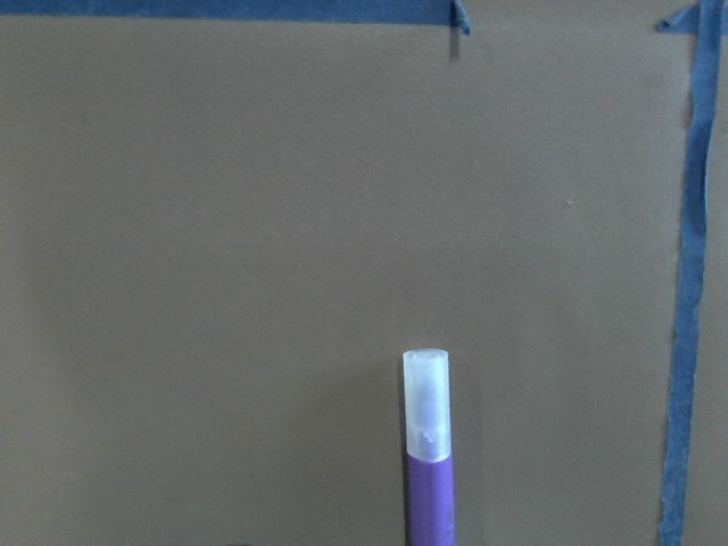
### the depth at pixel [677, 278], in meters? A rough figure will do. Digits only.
0.19

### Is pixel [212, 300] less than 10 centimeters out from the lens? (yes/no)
No.

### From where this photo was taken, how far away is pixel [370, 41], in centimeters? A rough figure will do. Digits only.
18

